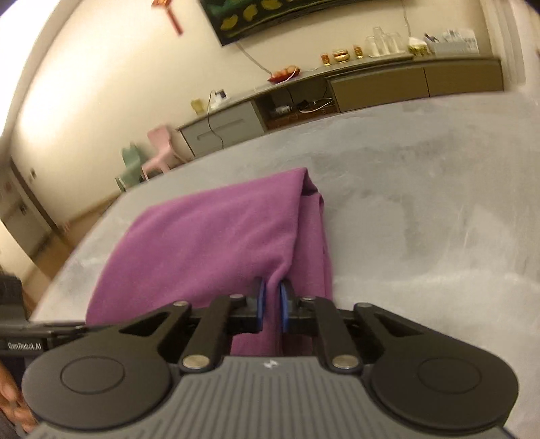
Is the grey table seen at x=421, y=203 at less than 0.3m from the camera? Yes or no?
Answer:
yes
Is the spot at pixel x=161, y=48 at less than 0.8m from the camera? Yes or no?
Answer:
no
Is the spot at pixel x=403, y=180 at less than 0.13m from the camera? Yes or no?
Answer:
no
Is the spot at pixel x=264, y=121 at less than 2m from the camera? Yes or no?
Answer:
yes
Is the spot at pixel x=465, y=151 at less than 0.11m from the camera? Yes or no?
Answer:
no
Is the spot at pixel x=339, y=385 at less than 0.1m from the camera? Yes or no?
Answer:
yes
